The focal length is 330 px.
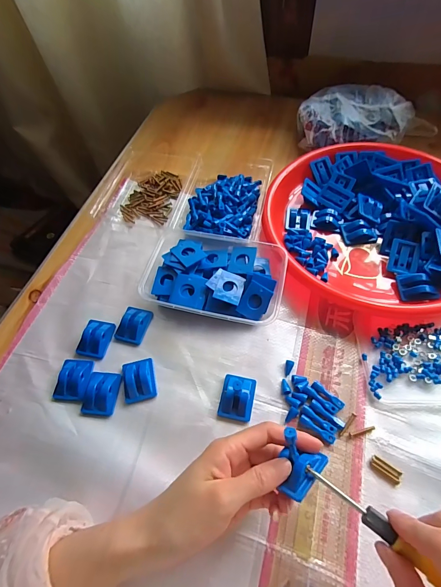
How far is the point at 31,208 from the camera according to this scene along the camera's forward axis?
1.14m

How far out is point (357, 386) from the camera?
1.135 feet

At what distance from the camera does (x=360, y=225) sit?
0.44 metres

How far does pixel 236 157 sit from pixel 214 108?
0.18 meters

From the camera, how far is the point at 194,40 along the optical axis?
2.053ft

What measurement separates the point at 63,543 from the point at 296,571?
0.611 feet

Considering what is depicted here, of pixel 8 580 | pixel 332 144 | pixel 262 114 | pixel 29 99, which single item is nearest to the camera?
pixel 8 580

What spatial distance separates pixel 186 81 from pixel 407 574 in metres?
0.83

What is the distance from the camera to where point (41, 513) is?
25.1cm

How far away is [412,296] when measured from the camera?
393 mm

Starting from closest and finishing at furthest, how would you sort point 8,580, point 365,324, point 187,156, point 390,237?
point 8,580
point 365,324
point 390,237
point 187,156

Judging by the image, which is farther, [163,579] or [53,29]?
[53,29]

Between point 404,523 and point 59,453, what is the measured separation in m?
0.31

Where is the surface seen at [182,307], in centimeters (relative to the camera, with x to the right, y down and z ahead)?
(-4.3, 1.6, 36.7)

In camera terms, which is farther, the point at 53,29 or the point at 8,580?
the point at 53,29

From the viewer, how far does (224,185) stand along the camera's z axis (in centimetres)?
50.1

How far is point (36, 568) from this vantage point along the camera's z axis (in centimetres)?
21.9

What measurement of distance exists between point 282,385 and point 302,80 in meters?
0.64

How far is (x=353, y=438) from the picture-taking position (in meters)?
0.32

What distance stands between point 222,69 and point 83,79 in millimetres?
333

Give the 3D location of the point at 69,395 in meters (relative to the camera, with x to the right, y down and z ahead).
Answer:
(-0.163, 0.110, 0.350)

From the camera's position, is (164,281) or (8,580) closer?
(8,580)

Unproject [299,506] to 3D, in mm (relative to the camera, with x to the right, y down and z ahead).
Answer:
(71, 191, 291)
